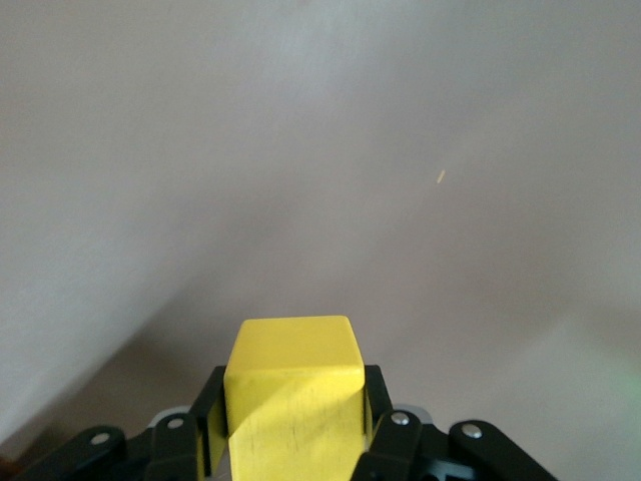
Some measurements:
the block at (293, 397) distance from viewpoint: 149mm
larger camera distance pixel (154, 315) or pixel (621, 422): Pixel (621, 422)
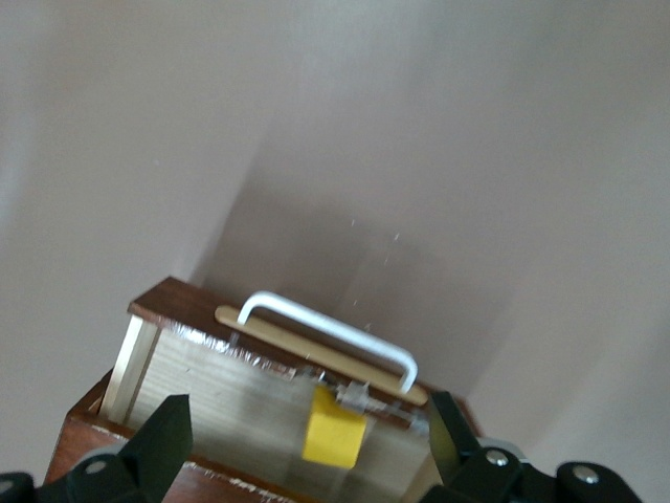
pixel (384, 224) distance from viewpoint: 480mm
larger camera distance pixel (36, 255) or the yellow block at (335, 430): Pixel (36, 255)
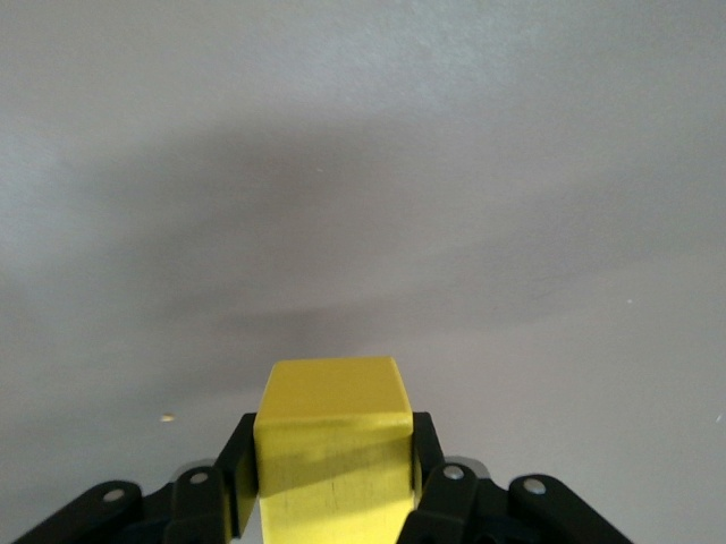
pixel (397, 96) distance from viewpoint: 231mm
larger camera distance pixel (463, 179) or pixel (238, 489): Pixel (463, 179)
